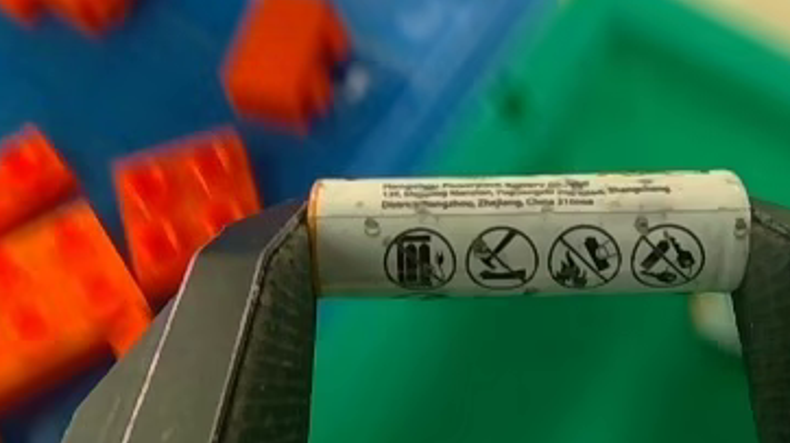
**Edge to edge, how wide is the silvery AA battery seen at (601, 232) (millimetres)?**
approximately 13 mm

